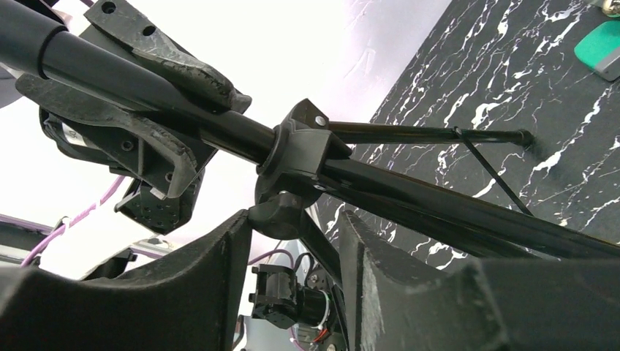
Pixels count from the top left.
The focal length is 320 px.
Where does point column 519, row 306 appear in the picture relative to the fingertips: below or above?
Below
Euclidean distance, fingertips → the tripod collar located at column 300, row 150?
37 mm
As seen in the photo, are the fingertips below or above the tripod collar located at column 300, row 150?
Below
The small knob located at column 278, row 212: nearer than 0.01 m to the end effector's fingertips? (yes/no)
No
